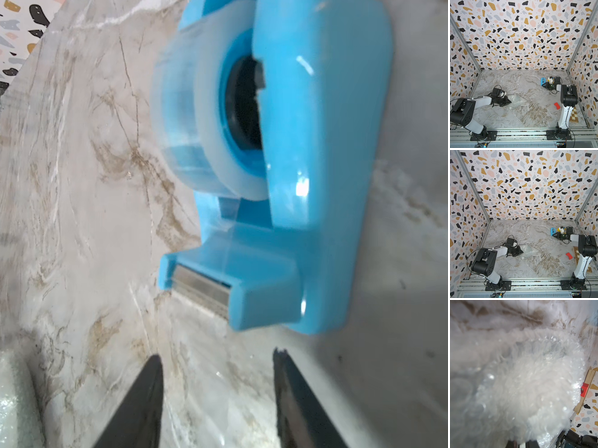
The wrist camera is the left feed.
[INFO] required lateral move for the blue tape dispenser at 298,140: Right
